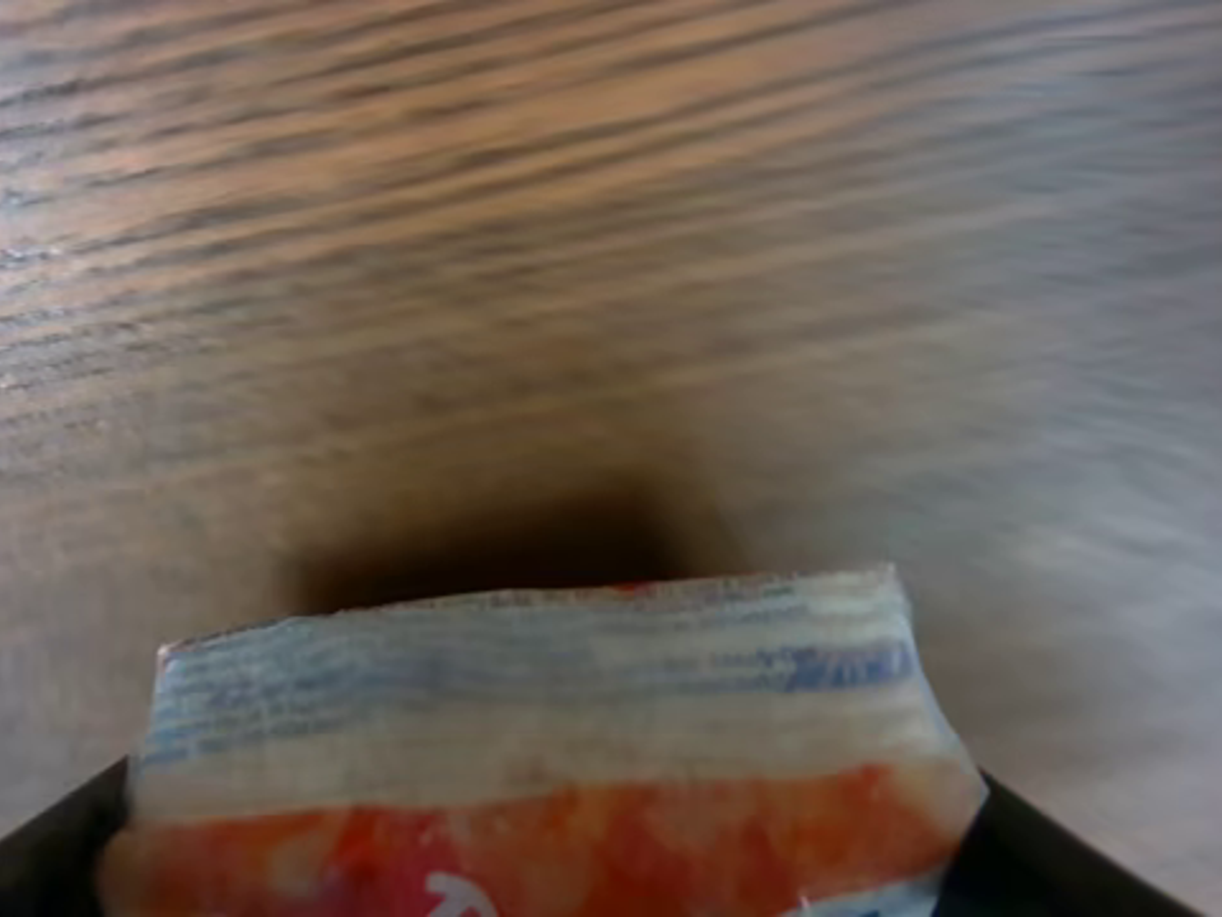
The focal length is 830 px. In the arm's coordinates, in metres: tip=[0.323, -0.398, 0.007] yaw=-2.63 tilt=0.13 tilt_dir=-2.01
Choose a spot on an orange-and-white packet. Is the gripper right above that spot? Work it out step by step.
Orange-and-white packet: at (540, 739)
Spot straight below the gripper: (536, 678)
Gap right in the picture ≈ -0.003 m
Gap up in the picture ≈ 0.020 m, ignoring height (the point only appears below the landing spot because of the viewpoint)
Picture right, in the arm's axes = (cos(yaw), sin(yaw)) = (cos(-2.63), sin(-2.63)) = (-0.872, -0.490)
Picture up, in the arm's axes = (-sin(yaw), cos(yaw)) = (0.490, -0.872)
Move = gap right × picture right + gap up × picture up = -0.003 × (-0.872, -0.490) + 0.020 × (0.490, -0.872) = (0.012, -0.016) m
Target = tip + move = (0.323, -0.398) + (0.012, -0.016) = (0.335, -0.414) m
Distance to move = √(0.012² + (-0.016)²) = 0.02000 m
Lined up (within 0.02 m)? 0.02000 ≥ 0.02, so no
